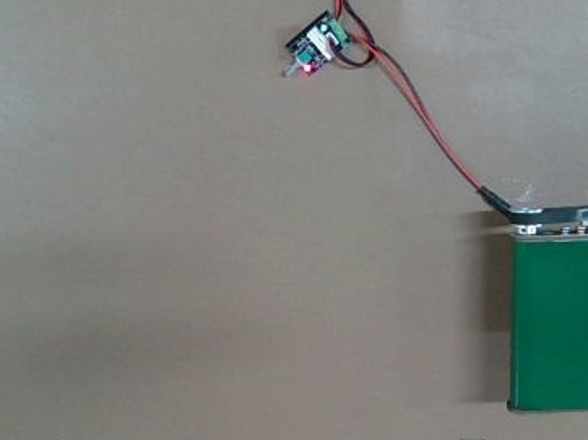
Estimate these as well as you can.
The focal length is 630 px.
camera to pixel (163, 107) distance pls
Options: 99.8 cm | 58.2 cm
58.2 cm
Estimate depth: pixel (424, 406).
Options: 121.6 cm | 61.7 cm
61.7 cm
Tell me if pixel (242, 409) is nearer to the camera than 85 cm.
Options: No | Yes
Yes
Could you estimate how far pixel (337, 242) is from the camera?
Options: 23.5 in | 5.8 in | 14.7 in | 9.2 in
23.5 in
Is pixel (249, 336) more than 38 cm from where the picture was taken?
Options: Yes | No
Yes
